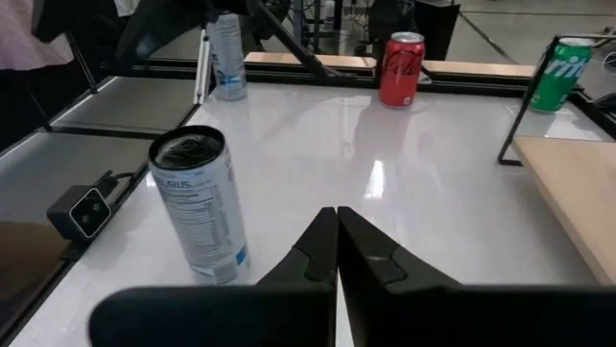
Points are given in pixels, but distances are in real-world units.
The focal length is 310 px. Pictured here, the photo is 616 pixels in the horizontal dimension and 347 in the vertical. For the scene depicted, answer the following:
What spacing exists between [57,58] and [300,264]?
271.5 centimetres

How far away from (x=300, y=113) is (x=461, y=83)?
1.147ft

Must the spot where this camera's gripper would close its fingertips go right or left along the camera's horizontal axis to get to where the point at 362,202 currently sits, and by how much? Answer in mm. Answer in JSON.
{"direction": "right", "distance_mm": 61}

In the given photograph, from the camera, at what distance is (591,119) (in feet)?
1.854

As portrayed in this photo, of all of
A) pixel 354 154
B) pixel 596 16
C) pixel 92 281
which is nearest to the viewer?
pixel 92 281

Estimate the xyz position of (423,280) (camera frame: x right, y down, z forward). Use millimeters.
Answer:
(23, 21, 60)

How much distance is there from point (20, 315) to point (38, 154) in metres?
2.148

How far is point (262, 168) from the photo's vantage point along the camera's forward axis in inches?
17.90

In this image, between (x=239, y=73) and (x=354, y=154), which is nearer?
(x=354, y=154)

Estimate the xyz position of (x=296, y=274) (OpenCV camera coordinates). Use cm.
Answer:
(-0.2, 2.1, 6.2)

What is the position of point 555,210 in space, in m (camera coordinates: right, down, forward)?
(0.274, 0.043, 0.339)

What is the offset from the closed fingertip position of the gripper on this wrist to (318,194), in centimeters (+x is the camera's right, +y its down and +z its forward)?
(0.4, 1.2, 30.5)

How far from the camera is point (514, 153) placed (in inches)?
18.62

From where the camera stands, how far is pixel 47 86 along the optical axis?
7.076 feet

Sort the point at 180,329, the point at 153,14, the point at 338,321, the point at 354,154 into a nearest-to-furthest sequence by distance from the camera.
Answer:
1. the point at 180,329
2. the point at 153,14
3. the point at 338,321
4. the point at 354,154

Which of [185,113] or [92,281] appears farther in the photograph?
[185,113]

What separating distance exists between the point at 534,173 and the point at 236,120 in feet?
1.493

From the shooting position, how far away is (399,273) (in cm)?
6.3

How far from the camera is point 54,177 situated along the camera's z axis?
1.733m

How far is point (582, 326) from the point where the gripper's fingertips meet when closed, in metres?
0.076

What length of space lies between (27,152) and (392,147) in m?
2.349

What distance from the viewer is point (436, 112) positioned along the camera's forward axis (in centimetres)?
58.5

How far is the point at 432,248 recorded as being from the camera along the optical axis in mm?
346

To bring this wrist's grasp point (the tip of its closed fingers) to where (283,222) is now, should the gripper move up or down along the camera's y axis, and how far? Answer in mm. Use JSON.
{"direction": "down", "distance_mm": 43}

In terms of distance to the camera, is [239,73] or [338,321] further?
[239,73]

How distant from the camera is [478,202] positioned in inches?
15.76

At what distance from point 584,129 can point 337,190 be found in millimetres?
468
